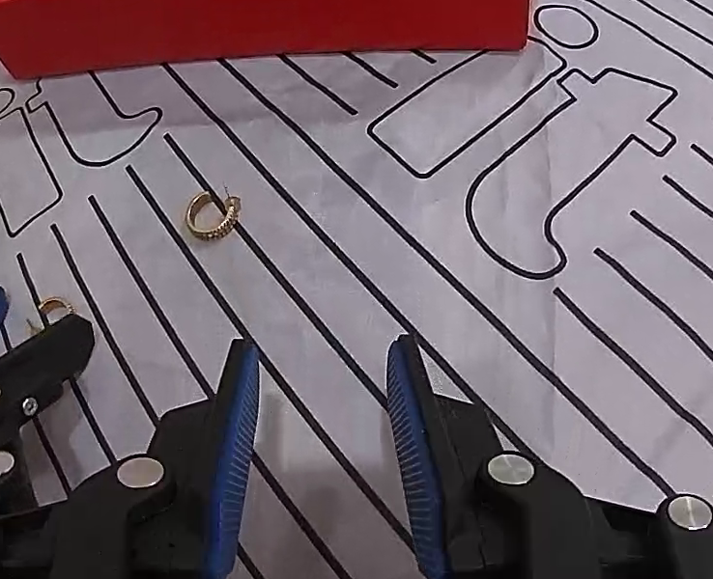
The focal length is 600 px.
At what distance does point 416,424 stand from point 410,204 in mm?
99

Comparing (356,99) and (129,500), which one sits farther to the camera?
(356,99)

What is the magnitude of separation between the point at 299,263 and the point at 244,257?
0.059 ft

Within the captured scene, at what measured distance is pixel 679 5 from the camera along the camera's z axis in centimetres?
20.4

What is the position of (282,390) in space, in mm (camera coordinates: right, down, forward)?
(-20, 28, 164)

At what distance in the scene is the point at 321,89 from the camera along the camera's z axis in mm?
208

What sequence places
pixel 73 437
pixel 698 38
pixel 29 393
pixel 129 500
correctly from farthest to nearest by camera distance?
pixel 698 38, pixel 73 437, pixel 29 393, pixel 129 500

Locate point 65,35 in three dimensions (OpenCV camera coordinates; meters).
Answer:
(-0.124, -0.106, 0.216)

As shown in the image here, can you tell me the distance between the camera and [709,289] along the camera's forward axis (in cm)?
15.3

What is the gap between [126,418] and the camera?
0.546 feet

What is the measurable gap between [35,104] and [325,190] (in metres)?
0.154

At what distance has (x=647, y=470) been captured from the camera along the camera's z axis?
0.137 metres

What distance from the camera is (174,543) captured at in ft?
0.234

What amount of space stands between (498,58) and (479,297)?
0.311 feet

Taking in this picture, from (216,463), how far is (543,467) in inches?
1.89

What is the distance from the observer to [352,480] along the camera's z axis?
0.150m

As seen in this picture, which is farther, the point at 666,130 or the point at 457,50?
the point at 457,50

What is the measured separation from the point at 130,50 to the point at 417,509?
21.5 centimetres

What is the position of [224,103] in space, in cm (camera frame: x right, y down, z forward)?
(-4.9, -6.9, 21.4)

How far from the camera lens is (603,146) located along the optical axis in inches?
7.10

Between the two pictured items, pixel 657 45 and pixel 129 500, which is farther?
pixel 657 45

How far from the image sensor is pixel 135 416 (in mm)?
166

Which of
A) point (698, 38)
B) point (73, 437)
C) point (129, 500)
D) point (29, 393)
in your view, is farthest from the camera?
point (698, 38)
